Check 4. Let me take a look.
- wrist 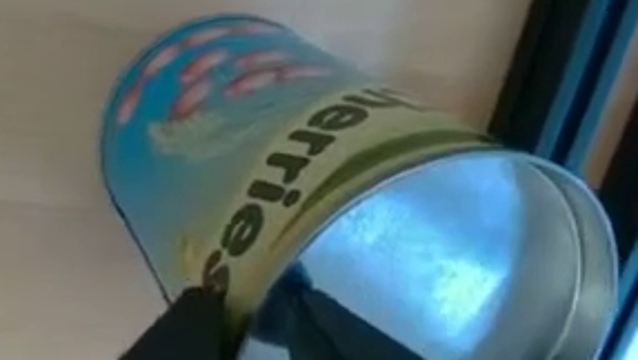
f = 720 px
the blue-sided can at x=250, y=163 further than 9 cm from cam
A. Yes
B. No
A. Yes
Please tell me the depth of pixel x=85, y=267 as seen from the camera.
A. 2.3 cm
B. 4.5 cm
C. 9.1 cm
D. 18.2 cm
D. 18.2 cm
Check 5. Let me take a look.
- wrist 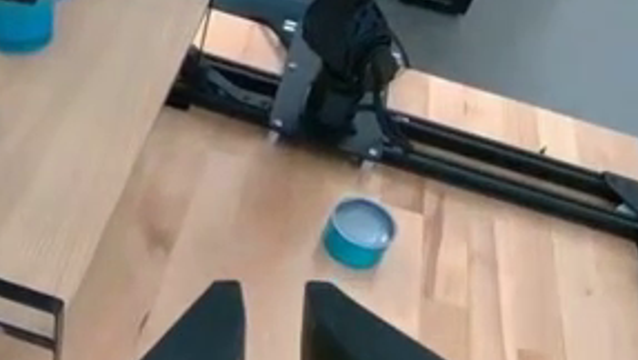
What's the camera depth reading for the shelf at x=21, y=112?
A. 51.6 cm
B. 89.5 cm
A. 51.6 cm
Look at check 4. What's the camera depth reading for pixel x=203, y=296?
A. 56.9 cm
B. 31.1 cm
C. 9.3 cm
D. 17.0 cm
C. 9.3 cm
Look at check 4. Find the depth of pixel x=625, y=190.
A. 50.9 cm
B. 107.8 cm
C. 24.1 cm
C. 24.1 cm
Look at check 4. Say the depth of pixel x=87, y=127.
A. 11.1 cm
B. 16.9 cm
B. 16.9 cm
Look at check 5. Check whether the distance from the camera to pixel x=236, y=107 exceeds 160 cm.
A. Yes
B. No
B. No
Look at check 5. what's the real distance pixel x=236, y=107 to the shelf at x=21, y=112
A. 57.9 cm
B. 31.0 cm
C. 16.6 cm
B. 31.0 cm
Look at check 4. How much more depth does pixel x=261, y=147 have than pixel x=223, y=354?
2.3 cm
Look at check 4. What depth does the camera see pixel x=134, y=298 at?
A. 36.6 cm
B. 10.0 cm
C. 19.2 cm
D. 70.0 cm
C. 19.2 cm
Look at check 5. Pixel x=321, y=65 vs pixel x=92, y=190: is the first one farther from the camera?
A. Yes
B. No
A. Yes
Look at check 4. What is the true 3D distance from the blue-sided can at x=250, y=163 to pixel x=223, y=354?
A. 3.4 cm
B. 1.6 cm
A. 3.4 cm
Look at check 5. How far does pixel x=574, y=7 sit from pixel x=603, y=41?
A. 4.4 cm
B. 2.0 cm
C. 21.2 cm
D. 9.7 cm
C. 21.2 cm
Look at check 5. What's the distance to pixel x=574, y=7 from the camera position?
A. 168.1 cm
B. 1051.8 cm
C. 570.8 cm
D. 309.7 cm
D. 309.7 cm
